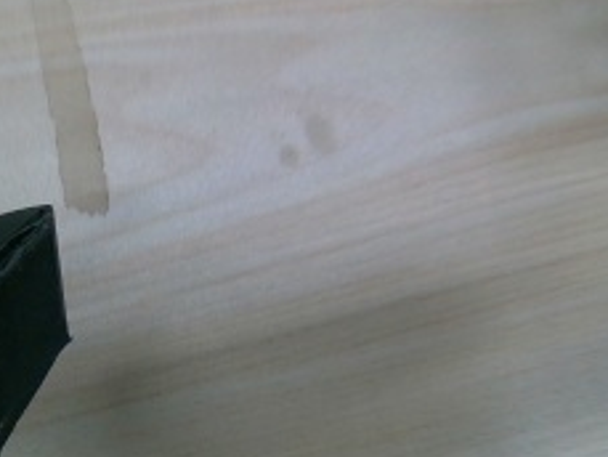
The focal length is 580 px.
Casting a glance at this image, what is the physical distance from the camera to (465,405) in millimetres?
119

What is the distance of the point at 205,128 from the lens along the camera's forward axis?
128 mm

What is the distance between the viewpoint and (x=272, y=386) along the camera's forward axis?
11.7 centimetres

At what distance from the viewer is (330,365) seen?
11.9cm

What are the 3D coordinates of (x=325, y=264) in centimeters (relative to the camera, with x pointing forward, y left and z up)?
(12.4, -0.4, -0.8)

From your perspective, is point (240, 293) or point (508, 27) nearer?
point (240, 293)

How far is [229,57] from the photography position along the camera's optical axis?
13.3cm

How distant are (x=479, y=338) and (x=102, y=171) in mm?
88

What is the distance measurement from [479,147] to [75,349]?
0.098m

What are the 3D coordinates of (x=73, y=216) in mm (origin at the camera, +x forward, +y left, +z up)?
(121, 49, 3)

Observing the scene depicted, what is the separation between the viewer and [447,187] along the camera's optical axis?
0.130 m

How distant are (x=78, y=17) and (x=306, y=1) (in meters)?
0.055

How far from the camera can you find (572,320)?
125 millimetres

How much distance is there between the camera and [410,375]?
0.393 ft

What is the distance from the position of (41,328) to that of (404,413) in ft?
0.235

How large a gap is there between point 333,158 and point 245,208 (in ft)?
0.075

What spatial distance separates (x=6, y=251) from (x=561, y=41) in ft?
0.435

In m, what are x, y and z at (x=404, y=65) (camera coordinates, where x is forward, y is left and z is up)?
(0.137, -0.024, 0.039)

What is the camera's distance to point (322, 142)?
0.130 metres
